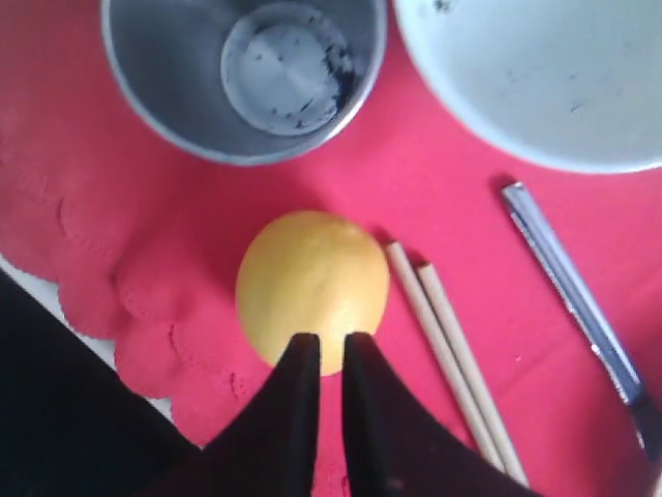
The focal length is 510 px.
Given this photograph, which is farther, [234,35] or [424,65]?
[234,35]

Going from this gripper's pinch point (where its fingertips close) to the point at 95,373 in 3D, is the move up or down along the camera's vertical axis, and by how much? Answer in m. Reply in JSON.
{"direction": "down", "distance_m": 0.033}

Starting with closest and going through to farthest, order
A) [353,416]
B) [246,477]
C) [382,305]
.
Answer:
[246,477]
[353,416]
[382,305]

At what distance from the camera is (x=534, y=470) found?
0.765 feet

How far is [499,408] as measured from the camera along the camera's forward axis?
22.9 cm

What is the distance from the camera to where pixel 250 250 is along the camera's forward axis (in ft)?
0.627

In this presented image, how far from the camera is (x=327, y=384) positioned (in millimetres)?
234

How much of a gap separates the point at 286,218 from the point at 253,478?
0.440 feet

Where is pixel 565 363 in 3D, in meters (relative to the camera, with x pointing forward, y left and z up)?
(0.225, -0.103, -0.059)

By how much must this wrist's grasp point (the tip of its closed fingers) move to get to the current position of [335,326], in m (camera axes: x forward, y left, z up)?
(0.054, -0.001, 0.000)

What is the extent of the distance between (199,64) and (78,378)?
0.503 ft

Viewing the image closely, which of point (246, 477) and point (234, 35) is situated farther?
point (234, 35)

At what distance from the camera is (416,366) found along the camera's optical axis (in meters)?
0.229

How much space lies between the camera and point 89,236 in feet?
0.744

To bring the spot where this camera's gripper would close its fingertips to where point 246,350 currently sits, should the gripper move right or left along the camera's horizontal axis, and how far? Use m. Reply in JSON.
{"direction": "left", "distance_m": 0.039}

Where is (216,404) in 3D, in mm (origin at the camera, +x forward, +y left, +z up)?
(234, 51, -80)

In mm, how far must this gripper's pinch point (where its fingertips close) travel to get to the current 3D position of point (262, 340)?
69

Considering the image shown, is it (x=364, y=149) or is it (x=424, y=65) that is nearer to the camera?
(x=424, y=65)

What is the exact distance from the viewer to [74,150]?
0.222 meters

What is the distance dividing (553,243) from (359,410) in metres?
0.159

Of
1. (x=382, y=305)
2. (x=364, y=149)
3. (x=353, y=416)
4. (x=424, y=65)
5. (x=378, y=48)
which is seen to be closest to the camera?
(x=353, y=416)

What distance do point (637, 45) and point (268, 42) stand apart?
145mm

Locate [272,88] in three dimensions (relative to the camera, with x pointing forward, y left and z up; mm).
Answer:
(211, 23, 58)

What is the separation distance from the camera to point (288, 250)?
0.179m

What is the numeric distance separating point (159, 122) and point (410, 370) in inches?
5.98

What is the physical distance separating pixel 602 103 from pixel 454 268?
8.6 centimetres

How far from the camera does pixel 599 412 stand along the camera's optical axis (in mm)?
228
